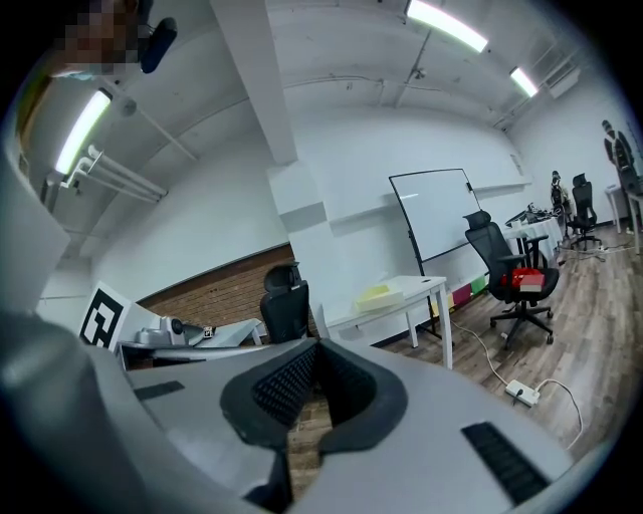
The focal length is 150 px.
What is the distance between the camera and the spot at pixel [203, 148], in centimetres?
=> About 148.7 cm from the camera.
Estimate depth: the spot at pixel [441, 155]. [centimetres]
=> Approximately 150.2 cm.
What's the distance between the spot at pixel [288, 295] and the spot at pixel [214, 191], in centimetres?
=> They're about 155.0 cm apart.
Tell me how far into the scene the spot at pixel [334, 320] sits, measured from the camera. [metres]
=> Somewhere near 0.766 m.
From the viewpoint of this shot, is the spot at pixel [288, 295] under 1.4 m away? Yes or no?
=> yes
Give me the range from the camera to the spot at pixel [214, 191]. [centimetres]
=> Maybe 146.6 cm.
